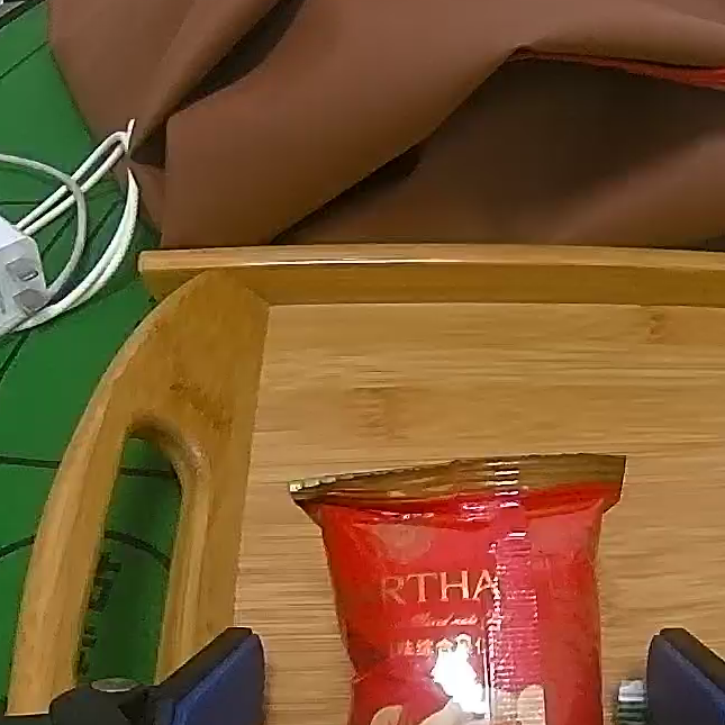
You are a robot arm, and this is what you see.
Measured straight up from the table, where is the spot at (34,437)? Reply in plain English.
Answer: The spot at (34,437) is 0 mm above the table.
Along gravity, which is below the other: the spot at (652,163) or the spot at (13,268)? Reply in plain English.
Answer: Of the spot at (652,163) and the spot at (13,268), the spot at (13,268) is lower.
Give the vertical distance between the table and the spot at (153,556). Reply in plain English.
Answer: The spot at (153,556) is 0 mm above the table.
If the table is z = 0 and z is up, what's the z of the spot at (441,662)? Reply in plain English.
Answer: Measured up from the table, the spot at (441,662) is at 50 mm.
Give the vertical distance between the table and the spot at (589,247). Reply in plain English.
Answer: Relative to the table, the height of the spot at (589,247) is 28 mm.
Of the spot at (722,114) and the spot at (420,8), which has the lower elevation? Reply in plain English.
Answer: The one that's lower is the spot at (722,114).
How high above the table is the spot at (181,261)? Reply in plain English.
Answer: Measured up from the table, the spot at (181,261) is at 27 mm.
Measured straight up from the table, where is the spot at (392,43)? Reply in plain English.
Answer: Measured up from the table, the spot at (392,43) is at 92 mm.
